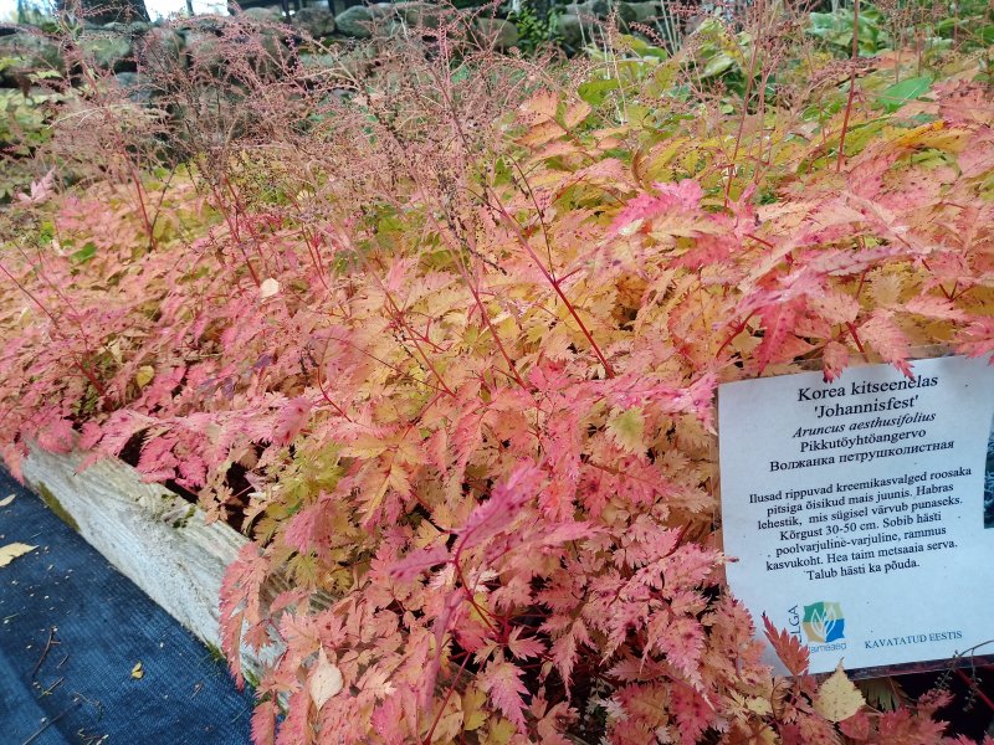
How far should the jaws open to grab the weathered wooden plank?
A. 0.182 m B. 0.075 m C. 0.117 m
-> C. 0.117 m
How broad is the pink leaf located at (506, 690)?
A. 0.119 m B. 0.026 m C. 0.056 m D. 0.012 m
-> B. 0.026 m
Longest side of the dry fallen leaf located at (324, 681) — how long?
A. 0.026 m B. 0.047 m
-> B. 0.047 m
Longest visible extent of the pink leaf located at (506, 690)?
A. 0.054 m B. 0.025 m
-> A. 0.054 m
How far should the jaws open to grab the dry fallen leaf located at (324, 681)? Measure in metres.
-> 0.026 m
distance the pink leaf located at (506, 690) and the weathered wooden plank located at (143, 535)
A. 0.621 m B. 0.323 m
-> A. 0.621 m
